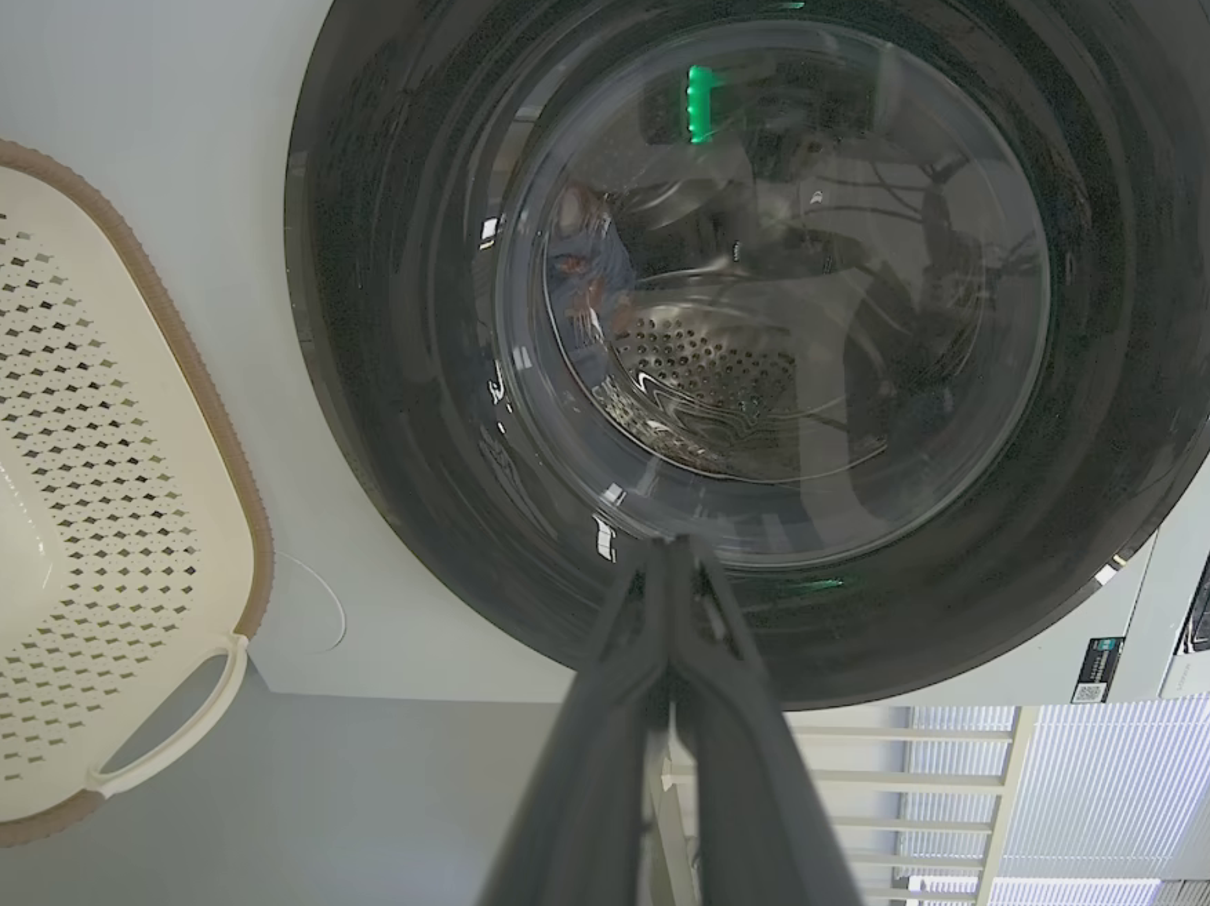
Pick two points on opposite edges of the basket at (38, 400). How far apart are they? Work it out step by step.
Actual span ≈ 30.0 cm
Edge pixels: (38, 155), (38, 836)
Span in pixels = 836 − 155 = 681 px
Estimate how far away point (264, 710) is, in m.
0.58
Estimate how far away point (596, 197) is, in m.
0.35
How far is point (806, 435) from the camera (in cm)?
40.1
